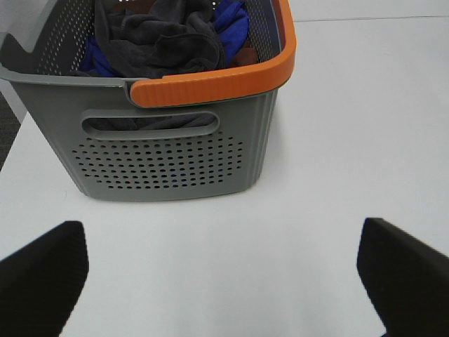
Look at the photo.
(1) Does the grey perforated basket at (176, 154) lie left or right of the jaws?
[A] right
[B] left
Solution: B
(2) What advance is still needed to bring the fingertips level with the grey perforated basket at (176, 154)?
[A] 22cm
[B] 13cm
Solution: A
